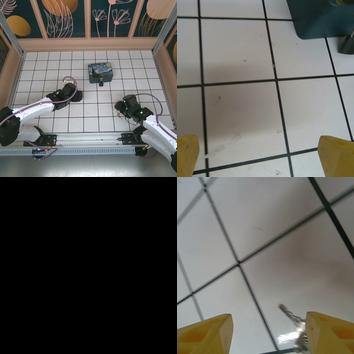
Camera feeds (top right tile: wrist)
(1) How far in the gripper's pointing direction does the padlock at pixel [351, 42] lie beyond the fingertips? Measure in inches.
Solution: Something like 6.5 in.
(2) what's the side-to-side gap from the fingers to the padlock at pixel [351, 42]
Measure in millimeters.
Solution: 145 mm right.
